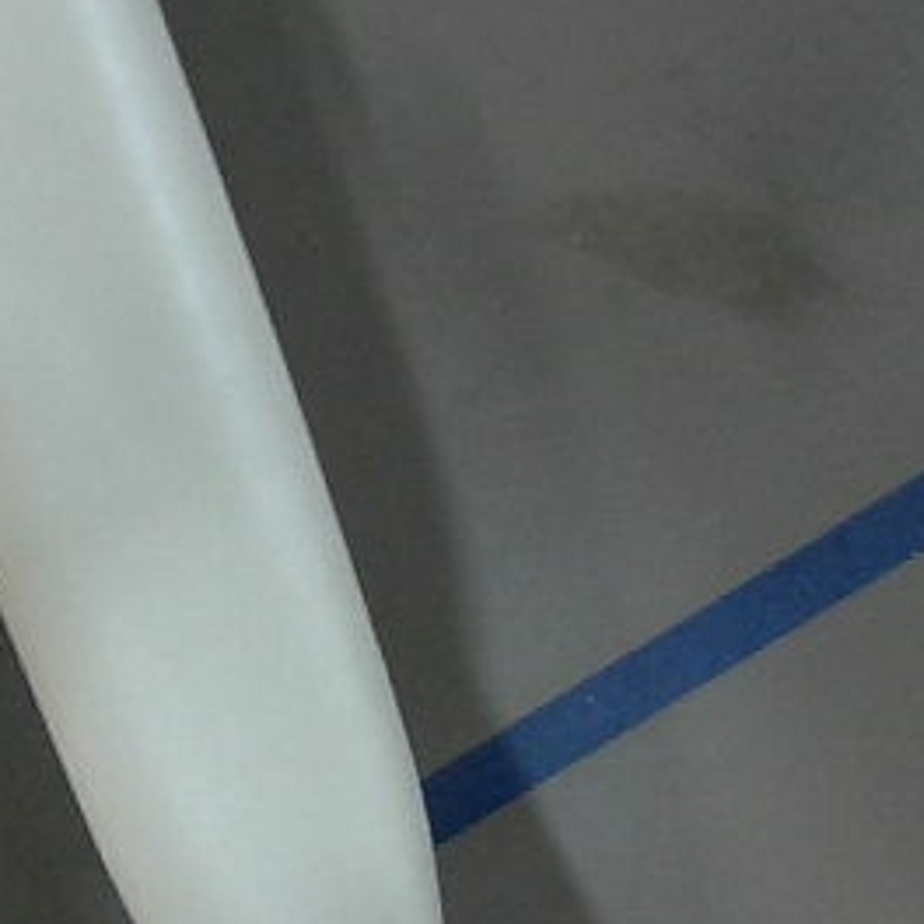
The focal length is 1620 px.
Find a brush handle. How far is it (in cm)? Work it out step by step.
Pixel: (124, 565)
Edges: (1, 617), (328, 495)
Apparent size = sqrt((328 - 1)^2 + (617 - 495)^2) = 349 px
True size ≈ 3.9 cm
Depth = focal length * true size / apparent size = 1620 * 3.9 / 349 = 18.1 cm
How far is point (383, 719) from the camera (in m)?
0.183
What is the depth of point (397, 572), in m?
0.232
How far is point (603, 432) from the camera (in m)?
0.228
